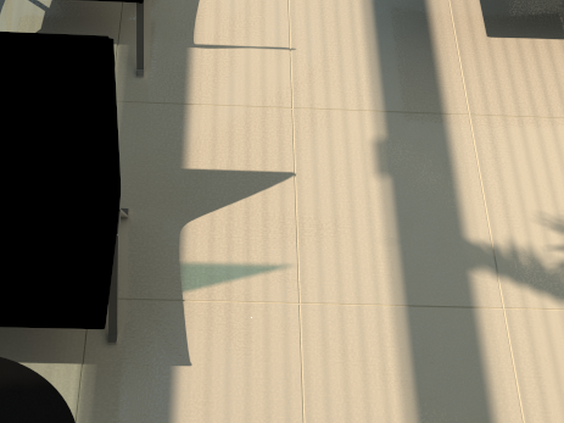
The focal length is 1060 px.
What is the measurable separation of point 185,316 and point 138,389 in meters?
0.38

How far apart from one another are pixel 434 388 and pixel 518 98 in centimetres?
175

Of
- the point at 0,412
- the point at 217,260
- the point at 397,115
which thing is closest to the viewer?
the point at 0,412

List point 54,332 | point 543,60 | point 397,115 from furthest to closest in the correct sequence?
point 543,60 → point 397,115 → point 54,332

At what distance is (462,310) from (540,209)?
0.70 meters

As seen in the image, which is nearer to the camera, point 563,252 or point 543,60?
point 563,252

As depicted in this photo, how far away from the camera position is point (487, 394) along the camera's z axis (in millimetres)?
3944

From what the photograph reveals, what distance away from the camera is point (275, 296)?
4.20 metres

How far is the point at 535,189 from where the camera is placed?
471cm

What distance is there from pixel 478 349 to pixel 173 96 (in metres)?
1.85

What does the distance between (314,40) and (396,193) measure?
3.45 feet

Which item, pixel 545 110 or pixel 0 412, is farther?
pixel 545 110

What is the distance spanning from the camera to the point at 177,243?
436 cm

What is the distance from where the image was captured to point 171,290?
4189 millimetres

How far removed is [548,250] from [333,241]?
91 centimetres

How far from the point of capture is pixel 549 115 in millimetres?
5043

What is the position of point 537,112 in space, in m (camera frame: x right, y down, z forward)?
(1.20, -0.45, 5.05)

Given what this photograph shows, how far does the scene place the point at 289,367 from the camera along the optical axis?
3.97 meters

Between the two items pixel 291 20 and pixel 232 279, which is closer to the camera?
pixel 232 279

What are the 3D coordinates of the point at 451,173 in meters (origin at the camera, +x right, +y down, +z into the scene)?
(0.75, -0.16, 4.74)

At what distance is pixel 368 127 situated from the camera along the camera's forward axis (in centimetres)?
491

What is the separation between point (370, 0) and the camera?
5.55 meters

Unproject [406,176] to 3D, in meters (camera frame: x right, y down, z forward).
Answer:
(0.54, -0.15, 4.71)
